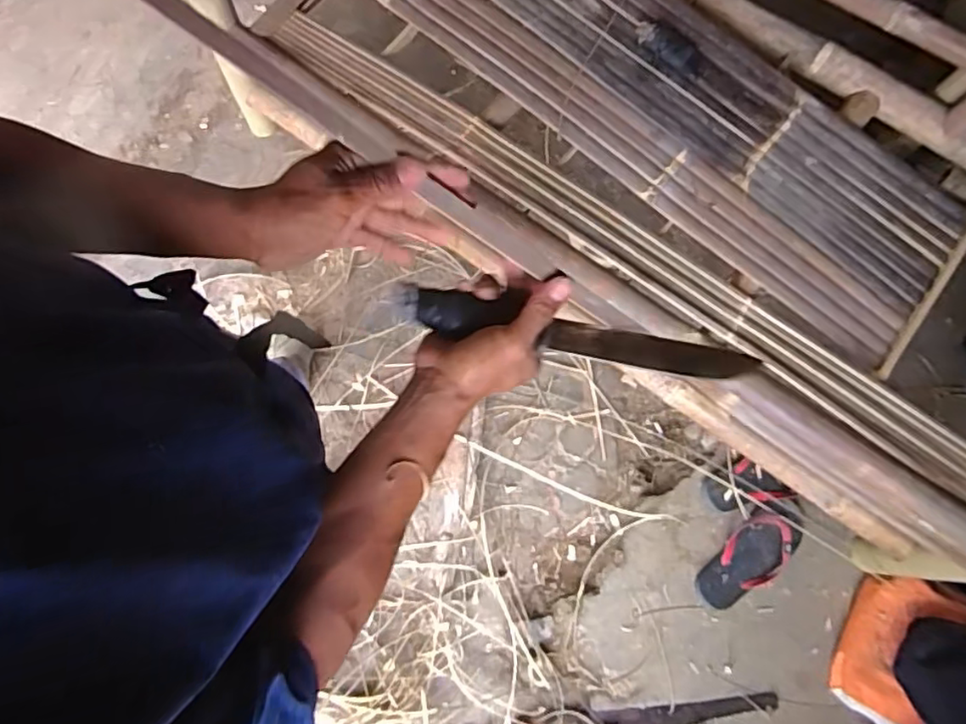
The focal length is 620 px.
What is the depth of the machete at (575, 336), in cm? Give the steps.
Opposite edges: (393, 302), (759, 359)
Real span: about 29.1 cm
Span in pixels = sqrt((759 - 393)^2 + (359 - 302)^2) = 370 px
Distance from the camera = focal length * real span / span in pixels = 620 * 29.1 / 370 = 48.8 cm
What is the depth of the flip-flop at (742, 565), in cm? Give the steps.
Opposite edges: (786, 516), (708, 605)
Real span: about 22.9 cm
Span in pixels = sqrt((786 - 708)^2 + (605 - 516)^2) = 118 px
Distance from the camera = focal length * real span / span in pixels = 620 * 22.9 / 118 = 120.3 cm
